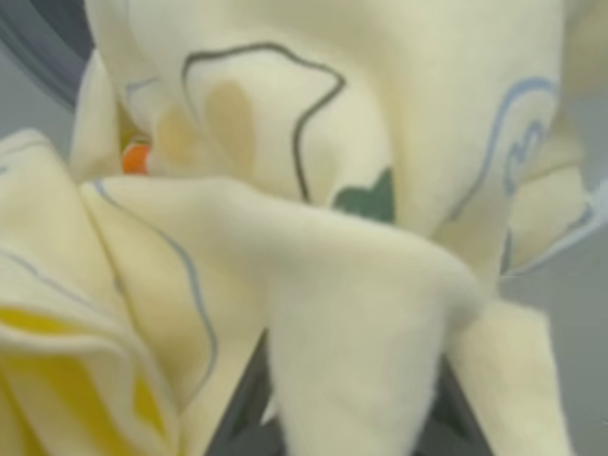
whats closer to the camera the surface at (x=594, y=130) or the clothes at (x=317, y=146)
The clothes at (x=317, y=146)

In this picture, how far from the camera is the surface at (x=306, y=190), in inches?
3.6 inches

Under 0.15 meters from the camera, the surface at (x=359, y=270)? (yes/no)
Yes

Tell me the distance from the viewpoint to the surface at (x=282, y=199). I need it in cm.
9.3 centimeters

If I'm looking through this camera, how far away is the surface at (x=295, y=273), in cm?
8.4 centimeters

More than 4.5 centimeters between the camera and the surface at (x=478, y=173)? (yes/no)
Yes

